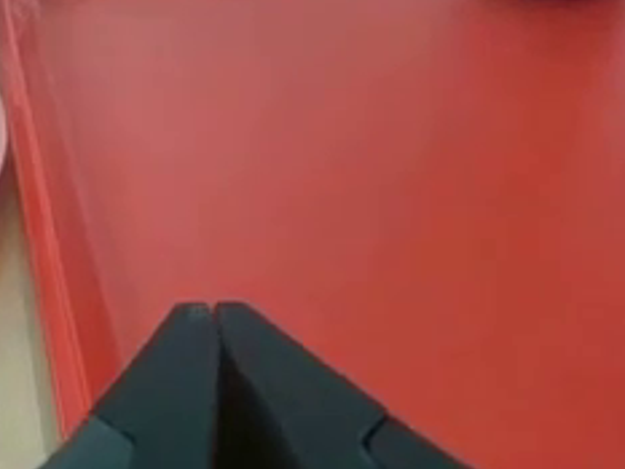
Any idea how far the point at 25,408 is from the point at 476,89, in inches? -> 9.3
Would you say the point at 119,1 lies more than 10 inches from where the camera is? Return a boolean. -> true
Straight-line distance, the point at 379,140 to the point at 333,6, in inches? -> 4.7
